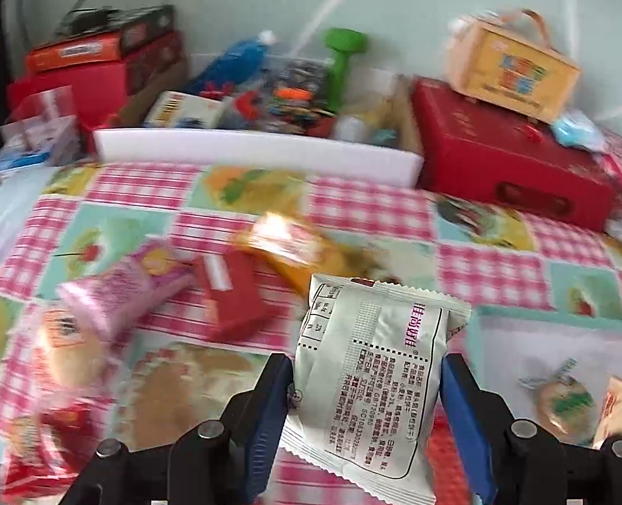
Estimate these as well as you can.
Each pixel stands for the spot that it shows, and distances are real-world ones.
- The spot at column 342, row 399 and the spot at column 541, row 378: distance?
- ~23cm
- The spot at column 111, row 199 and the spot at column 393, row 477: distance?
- ~36cm
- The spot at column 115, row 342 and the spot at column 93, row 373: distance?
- ~5cm
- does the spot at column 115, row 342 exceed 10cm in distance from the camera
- Yes
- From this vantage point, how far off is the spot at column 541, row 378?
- ~24cm
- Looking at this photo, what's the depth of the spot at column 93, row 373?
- ~19cm
